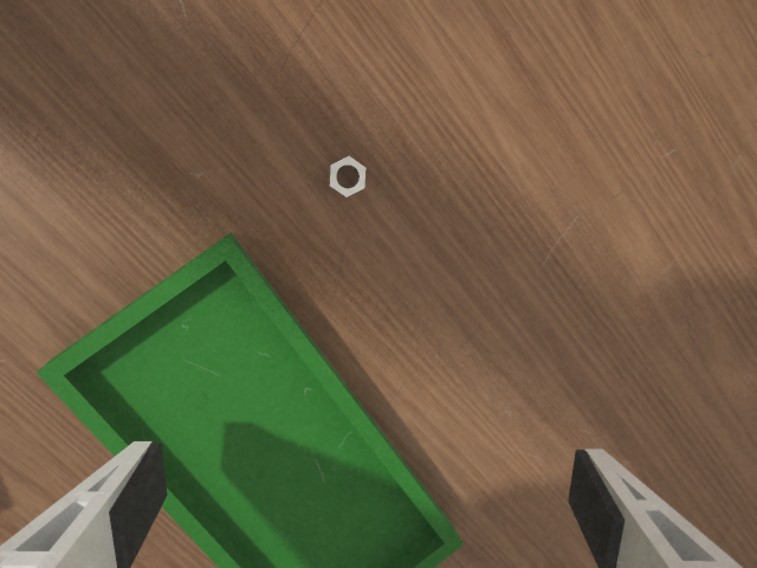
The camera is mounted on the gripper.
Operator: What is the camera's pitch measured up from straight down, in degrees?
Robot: 16 degrees
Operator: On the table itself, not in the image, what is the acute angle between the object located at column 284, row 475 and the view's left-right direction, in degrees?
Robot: 56 degrees
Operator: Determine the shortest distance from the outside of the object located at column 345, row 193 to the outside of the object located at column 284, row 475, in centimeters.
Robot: 2.9 centimeters
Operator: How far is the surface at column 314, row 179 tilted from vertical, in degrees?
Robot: 90 degrees
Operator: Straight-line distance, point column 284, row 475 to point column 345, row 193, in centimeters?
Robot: 8.3 centimeters
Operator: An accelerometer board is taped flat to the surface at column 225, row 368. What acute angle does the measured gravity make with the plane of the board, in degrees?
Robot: 90 degrees
